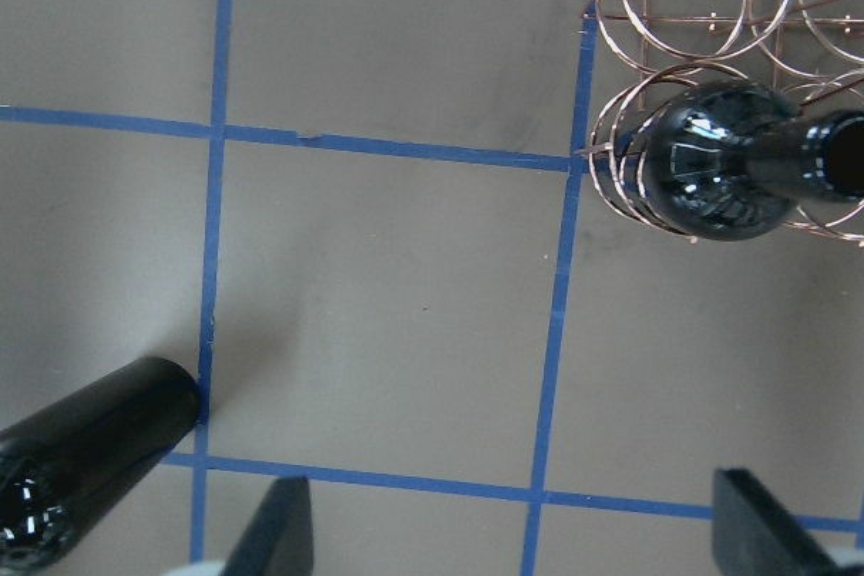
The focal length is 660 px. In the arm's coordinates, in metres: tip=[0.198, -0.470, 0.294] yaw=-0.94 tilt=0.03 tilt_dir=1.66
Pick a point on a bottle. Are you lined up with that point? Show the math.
Bottle: pixel (71, 460)
Going straight down, the gripper lands at: (489, 294)
Gap right in the image ~ -0.215 m
Gap up in the image ~ -0.061 m
Image right, in the arm's axes = (cos(yaw), sin(yaw)) = (cos(-0.94), sin(-0.94)) = (0.590, -0.808)
Image up, in the arm's axes = (-sin(yaw), cos(yaw)) = (0.808, 0.590)
Move = gap right * image right + gap up * image up = -0.215 * (0.590, -0.808) + (-0.061) * (0.808, 0.590) = (-0.176, 0.138) m
New position = tip + move = (0.198, -0.470) + (-0.176, 0.138) = (0.022, -0.332) m
Length of the move = sqrt((-0.176)**2 + 0.138**2) = 0.224 m
Lined up (within 0.02 m)? 0.224 >= 0.02, so no
